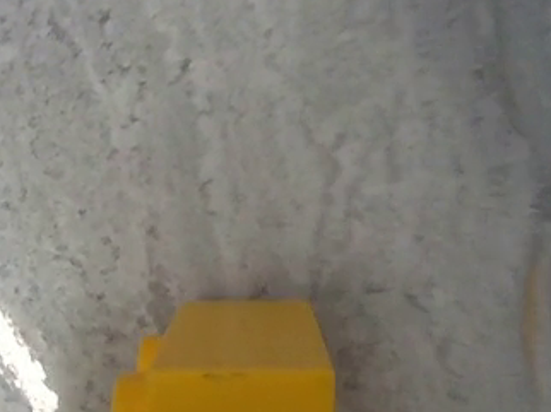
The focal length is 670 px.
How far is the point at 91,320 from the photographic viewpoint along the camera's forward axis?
10.1cm

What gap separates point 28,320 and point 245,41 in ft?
0.178

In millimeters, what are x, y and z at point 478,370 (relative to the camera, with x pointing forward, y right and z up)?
(107, 32, -26)

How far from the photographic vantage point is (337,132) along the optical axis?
10.3cm

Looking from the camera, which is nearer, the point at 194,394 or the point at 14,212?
the point at 194,394

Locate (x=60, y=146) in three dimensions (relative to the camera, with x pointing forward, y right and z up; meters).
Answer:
(0.099, -0.033, 0.009)

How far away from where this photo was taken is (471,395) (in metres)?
0.107

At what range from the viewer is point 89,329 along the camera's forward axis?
0.332 feet

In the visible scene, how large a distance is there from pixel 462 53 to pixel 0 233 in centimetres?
7.5

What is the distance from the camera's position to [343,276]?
0.342ft

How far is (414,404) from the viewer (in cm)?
10.7

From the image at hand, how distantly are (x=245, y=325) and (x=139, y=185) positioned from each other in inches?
1.11

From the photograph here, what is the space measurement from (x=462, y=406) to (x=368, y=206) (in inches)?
1.40

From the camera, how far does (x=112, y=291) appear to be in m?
0.101

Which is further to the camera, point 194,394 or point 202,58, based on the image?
point 202,58

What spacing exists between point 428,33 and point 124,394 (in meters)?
0.068

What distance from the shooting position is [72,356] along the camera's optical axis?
10.1 cm

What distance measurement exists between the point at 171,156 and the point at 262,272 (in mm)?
23

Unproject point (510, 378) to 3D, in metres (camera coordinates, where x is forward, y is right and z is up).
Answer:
(0.108, 0.037, -0.027)

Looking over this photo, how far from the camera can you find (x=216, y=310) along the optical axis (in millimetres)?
95
